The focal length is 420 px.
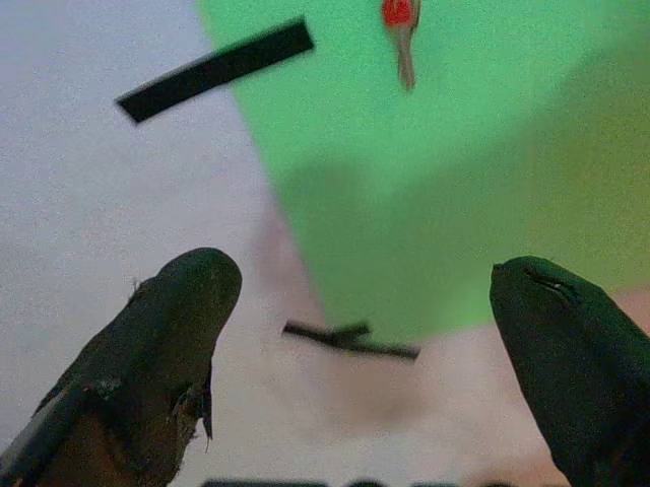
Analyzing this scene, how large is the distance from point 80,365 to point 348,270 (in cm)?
25.8

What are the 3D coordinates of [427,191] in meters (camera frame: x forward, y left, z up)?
(0.278, -0.066, 0.034)

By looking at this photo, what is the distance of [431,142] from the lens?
0.26 m

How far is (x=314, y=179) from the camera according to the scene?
27.4 centimetres

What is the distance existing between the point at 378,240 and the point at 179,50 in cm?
17.5

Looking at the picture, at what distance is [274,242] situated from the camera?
30.3 centimetres

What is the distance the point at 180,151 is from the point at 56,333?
0.719 feet

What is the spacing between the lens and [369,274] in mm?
316

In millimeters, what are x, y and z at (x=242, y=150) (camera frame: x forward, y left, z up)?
(264, 55, 59)

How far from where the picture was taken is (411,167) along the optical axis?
268mm

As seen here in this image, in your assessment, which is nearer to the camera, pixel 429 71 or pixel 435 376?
pixel 429 71

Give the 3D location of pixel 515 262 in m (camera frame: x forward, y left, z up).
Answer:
(0.093, -0.042, -0.004)

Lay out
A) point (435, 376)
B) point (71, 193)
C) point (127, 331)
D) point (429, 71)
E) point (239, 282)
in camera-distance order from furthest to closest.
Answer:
point (435, 376), point (71, 193), point (429, 71), point (239, 282), point (127, 331)

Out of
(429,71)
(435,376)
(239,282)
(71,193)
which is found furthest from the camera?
(435,376)

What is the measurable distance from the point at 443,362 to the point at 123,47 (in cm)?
34.4

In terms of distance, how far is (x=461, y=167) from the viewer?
0.27 metres

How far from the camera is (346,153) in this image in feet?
0.86

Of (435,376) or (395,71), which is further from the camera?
(435,376)

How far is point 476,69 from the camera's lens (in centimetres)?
23.4

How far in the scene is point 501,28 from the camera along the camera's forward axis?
223 millimetres

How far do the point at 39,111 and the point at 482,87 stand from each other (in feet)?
0.87

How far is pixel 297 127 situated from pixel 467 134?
0.346ft

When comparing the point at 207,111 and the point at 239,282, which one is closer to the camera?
the point at 239,282
